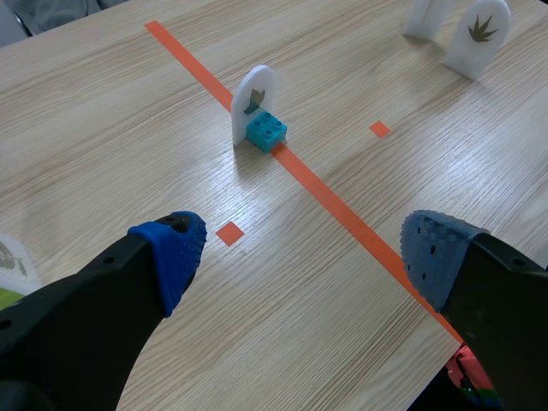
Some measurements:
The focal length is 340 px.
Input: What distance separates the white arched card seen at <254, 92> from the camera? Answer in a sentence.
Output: The distance from the camera to the white arched card seen at <254, 92> is 13.0 inches.
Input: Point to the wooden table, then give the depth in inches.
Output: <111, 128>, 14.6 inches
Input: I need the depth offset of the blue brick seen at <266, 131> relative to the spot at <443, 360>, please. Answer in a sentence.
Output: In this image, the blue brick seen at <266, 131> is behind the spot at <443, 360> by roughly 2.9 inches.
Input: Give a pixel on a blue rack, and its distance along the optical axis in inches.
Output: I don't see the blue rack anywhere in the frame.
